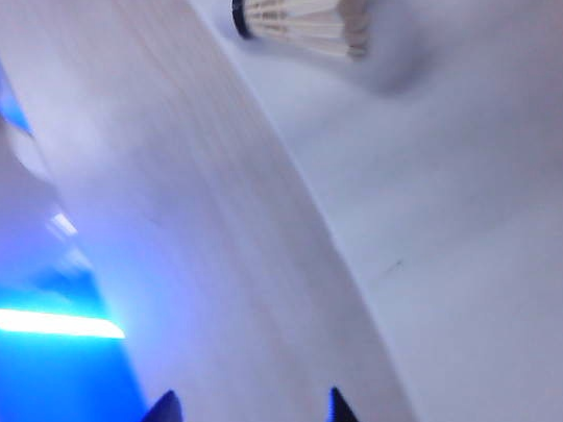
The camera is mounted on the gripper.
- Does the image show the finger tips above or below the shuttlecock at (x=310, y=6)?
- The finger tips appear below the shuttlecock at (x=310, y=6) in the image.
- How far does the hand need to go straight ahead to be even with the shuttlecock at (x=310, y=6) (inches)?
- 8.4 in ahead.
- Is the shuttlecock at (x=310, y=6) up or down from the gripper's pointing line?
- It's up in the gripper's frame.
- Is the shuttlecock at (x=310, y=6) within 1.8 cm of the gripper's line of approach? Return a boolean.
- false
